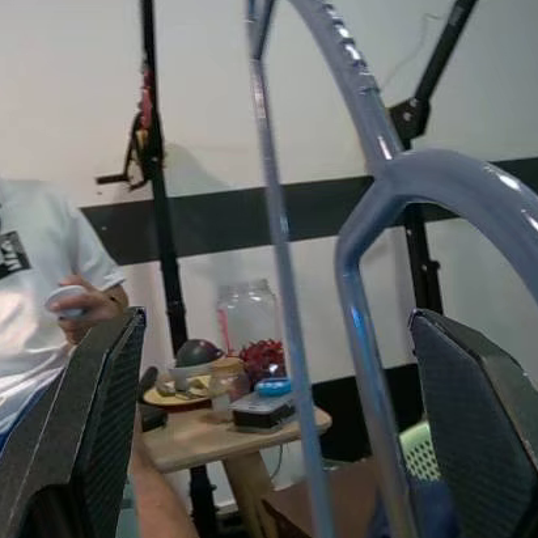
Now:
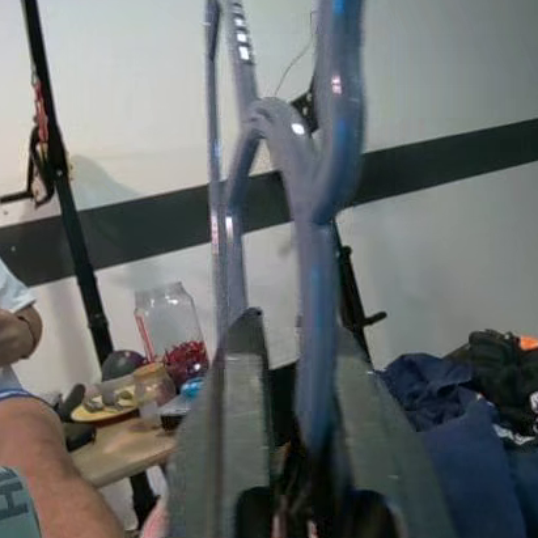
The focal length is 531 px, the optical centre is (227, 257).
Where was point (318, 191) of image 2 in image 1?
moved
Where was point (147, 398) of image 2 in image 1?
[220, 391]
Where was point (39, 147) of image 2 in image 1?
[140, 133]
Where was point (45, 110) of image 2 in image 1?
[150, 98]
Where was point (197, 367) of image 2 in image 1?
[272, 366]
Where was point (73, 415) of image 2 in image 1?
[146, 397]
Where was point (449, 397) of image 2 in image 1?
out of view
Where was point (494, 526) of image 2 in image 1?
out of view
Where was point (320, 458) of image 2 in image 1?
on the gripper
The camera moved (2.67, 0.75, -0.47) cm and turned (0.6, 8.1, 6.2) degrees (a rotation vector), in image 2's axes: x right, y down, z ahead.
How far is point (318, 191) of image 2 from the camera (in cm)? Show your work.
In image 1: it moved, so can't triangulate
Estimated depth ≈ 6.7 cm
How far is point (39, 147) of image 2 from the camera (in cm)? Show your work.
In image 1: (140, 133)
Lens distortion: small
Corrected for the turn = (140, 133) rotated by (-0.6, -8.1, -6.2) degrees = (48, 149)
Shift in x = 48 − 39 = 9 px, too small to triangulate
Estimated depth ≈ 147.5 cm
